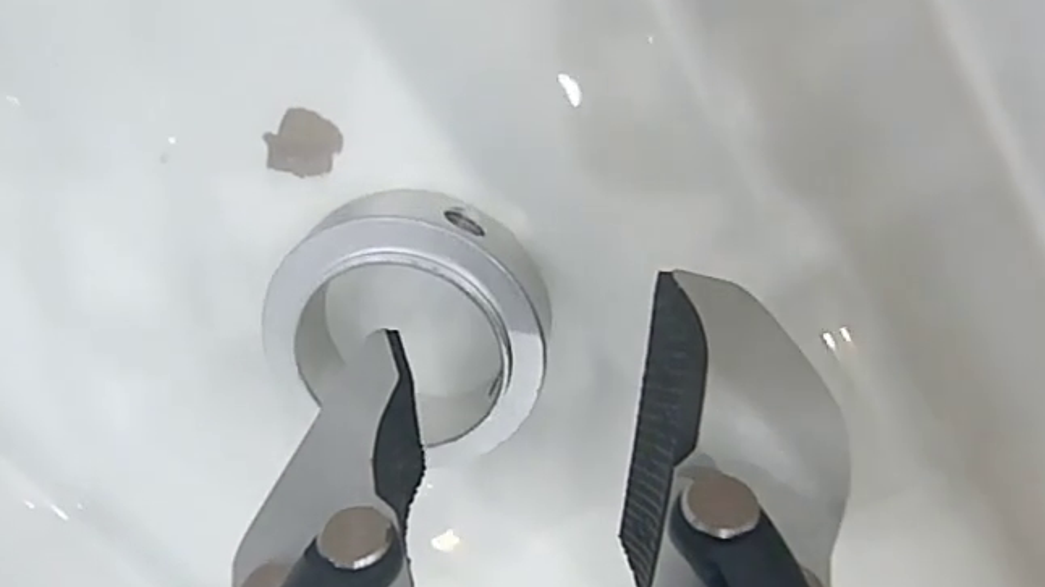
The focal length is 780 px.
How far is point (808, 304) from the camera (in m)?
0.142
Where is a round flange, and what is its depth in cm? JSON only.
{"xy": [434, 269], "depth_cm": 14.1}
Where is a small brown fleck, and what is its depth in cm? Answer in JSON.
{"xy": [304, 144], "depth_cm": 13.7}
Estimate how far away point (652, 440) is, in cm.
10.7
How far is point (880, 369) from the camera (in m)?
0.146
